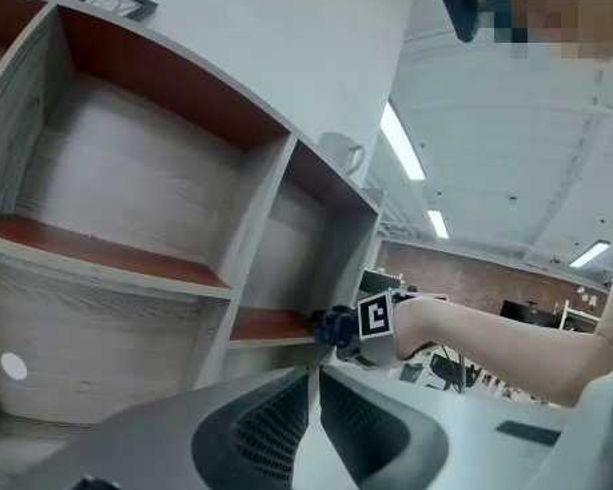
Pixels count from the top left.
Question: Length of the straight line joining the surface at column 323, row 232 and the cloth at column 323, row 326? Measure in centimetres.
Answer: The distance is about 23.7 cm.

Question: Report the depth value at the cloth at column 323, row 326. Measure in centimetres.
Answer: That's 33.7 cm.

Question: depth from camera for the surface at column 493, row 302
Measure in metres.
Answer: Its depth is about 3.443 m.

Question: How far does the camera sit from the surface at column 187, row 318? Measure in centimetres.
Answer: It's roughly 30.1 cm from the lens.

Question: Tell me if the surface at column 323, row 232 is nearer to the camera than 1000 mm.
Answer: yes

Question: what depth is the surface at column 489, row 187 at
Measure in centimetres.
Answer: Looks like 220.1 cm.

